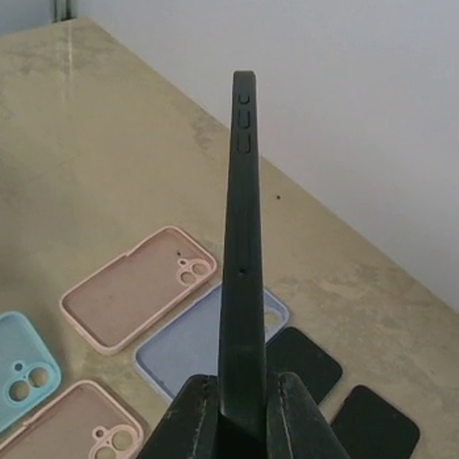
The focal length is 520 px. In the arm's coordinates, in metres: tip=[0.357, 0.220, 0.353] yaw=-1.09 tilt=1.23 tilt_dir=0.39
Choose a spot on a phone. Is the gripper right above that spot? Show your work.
Phone: at (376, 434)
Where the gripper would land: (243, 403)
Error right in the picture ≈ 0.196 m
Error up in the picture ≈ 0.138 m (measured parallel to the ground, though from here the point appears below the landing spot)
Picture right, in the arm's axes = (cos(yaw), sin(yaw)) = (cos(-1.09), sin(-1.09)) = (0.462, -0.887)
Picture up, in the arm's axes = (-sin(yaw), cos(yaw)) = (0.887, 0.462)
Move = error right × picture right + error up × picture up = 0.196 × (0.462, -0.887) + 0.138 × (0.887, 0.462) = (0.213, -0.110) m
Goal = tip + move = (0.357, 0.220) + (0.213, -0.110) = (0.570, 0.110) m
Length of the move = √(0.213² + (-0.110)²) = 0.240 m
Lined up (within 0.02 m)? 0.240 ≥ 0.02, so no
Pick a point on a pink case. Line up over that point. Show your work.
Pink case: at (139, 286)
Where the gripper would land: (243, 403)
Error right in the picture ≈ -0.028 m
Error up in the picture ≈ 0.263 m
Picture right, in the arm's axes = (cos(yaw), sin(yaw)) = (cos(-1.09), sin(-1.09)) = (0.462, -0.887)
Picture up, in the arm's axes = (-sin(yaw), cos(yaw)) = (0.887, 0.462)
Move = error right × picture right + error up × picture up = -0.028 × (0.462, -0.887) + 0.263 × (0.887, 0.462) = (0.220, 0.146) m
Goal = tip + move = (0.357, 0.220) + (0.220, 0.146) = (0.577, 0.366) m
Length of the move = √(0.220² + 0.146²) = 0.264 m
Already lined up (within 0.02 m)? 0.264 ≥ 0.02, so no
